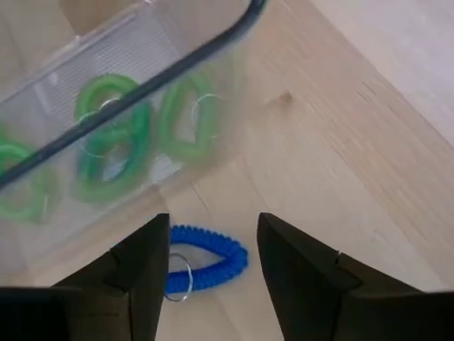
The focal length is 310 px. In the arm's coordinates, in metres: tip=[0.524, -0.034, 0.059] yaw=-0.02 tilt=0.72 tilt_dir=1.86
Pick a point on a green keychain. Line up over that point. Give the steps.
Green keychain: pixel (187, 152)
Going straight down, the gripper lands at: (235, 243)
Gap right in the picture ≈ -0.026 m
Gap up in the picture ≈ 0.054 m
Picture right, in the arm's axes = (cos(yaw), sin(yaw)) = (cos(-0.02), sin(-0.02)) = (1.000, -0.020)
Picture up, in the arm's axes = (-sin(yaw), cos(yaw)) = (0.020, 1.000)
Move = gap right * picture right + gap up * picture up = -0.026 * (1.000, -0.020) + 0.054 * (0.020, 1.000) = (-0.025, 0.055) m
Goal = tip + move = (0.524, -0.034) + (-0.025, 0.055) = (0.499, 0.021) m
Length of the move = sqrt((-0.025)^2 + 0.055^2) = 0.060 m
Lined up already (within 0.02 m)? 0.060 >= 0.02, so no
